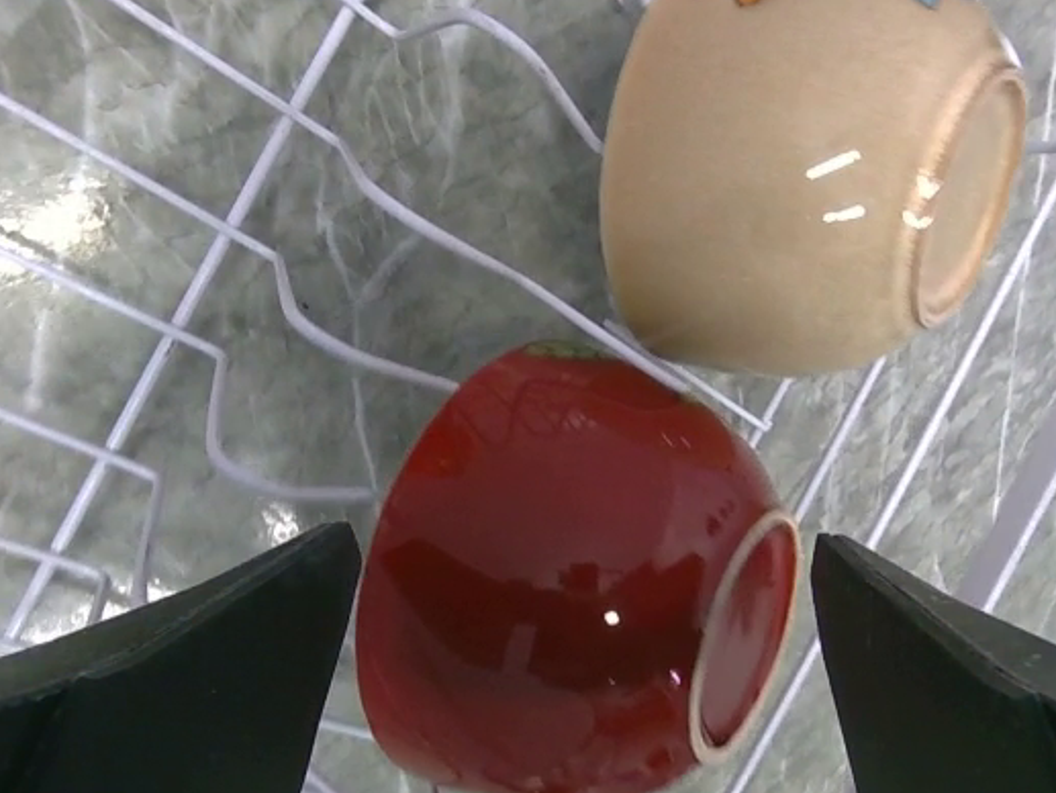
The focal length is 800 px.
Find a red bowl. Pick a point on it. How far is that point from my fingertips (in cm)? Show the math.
Where the fingertips would meet: at (582, 547), depth ~ 14.9 cm
Red bowl: at (554, 632), depth ~ 15.0 cm
Forward = object depth - fingertip depth = 15.0 - 14.9 = 0.1 cm
Right of the fingertips ~ -0.5 cm
Down from the fingertips ~ 1.6 cm
Straight-line distance = sqrt(forward**2 + right**2 + down**2) = sqrt(0.1**2 + (-0.5)**2 + 1.6**2) = 1.7 cm
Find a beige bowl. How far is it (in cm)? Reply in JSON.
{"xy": [781, 180], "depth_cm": 15.8}
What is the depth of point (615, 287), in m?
0.188
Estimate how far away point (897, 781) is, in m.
0.104
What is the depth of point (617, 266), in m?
0.183
